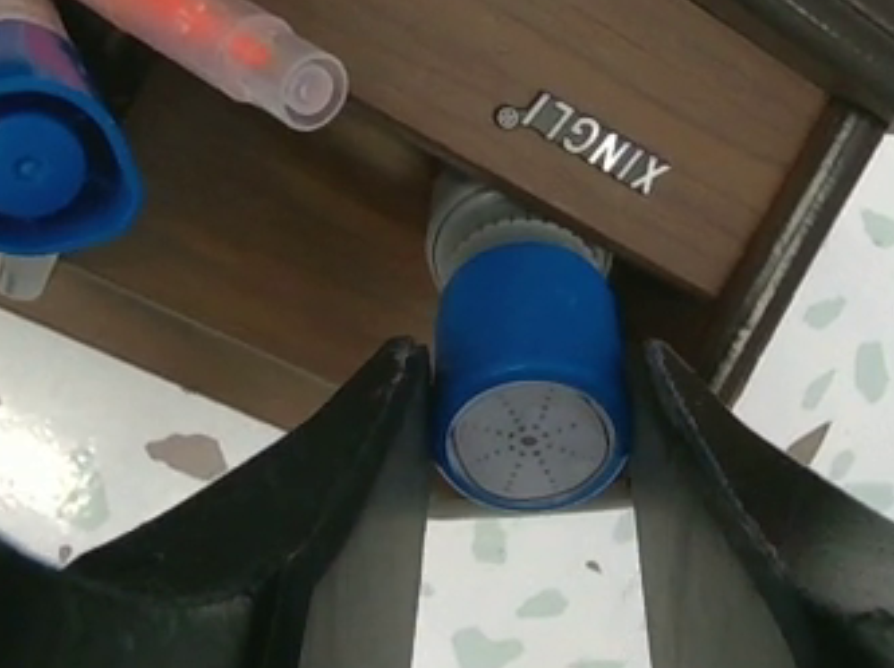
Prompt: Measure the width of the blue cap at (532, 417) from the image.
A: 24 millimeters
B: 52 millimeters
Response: A

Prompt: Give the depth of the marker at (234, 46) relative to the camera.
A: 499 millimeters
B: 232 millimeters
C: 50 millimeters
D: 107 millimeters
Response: D

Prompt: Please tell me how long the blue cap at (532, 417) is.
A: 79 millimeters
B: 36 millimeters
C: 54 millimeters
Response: B

